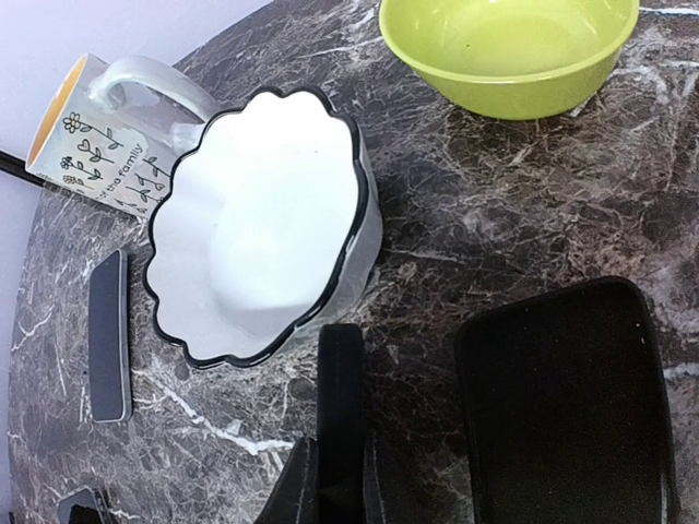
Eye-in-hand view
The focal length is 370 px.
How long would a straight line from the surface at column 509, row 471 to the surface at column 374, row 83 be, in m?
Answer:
0.207 metres
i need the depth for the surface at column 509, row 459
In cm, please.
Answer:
11.6 centimetres
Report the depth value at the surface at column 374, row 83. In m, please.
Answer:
0.203 metres
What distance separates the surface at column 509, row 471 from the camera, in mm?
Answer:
115 millimetres
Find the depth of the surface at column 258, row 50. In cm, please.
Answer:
28.0 centimetres
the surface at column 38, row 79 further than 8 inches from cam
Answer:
yep
